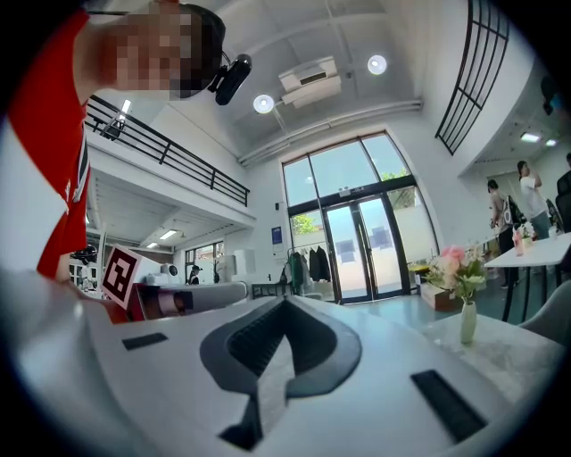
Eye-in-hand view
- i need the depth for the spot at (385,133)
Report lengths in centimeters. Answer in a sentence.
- The camera is separated from the spot at (385,133) by 302.3 cm.
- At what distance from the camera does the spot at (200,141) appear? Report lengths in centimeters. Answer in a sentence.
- The range from the camera to the spot at (200,141) is 287.1 cm.
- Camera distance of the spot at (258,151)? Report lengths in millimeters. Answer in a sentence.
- The distance from the camera to the spot at (258,151) is 3824 mm.
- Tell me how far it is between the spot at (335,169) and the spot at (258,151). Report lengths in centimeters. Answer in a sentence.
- A string stretched from the spot at (335,169) to the spot at (258,151) would measure 242.6 cm.
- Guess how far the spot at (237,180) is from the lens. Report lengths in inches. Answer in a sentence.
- The estimated depth of the spot at (237,180) from the camera is 154.1 in.
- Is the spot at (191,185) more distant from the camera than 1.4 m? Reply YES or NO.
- YES.
